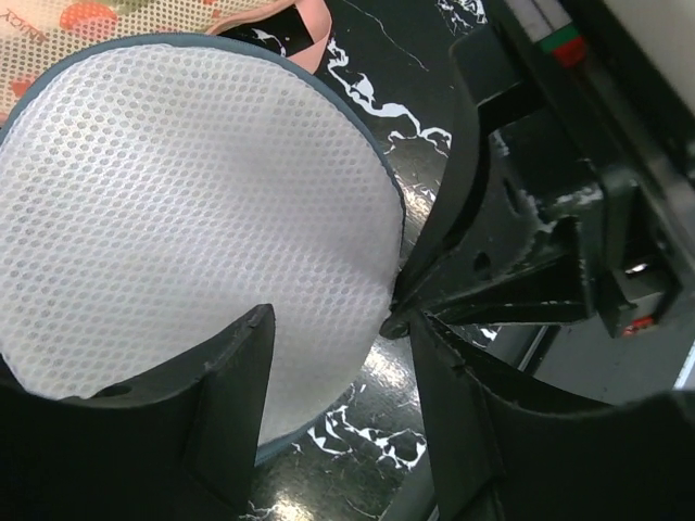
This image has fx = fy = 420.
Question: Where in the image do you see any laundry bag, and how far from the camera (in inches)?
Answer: <197, 217>, 6 in

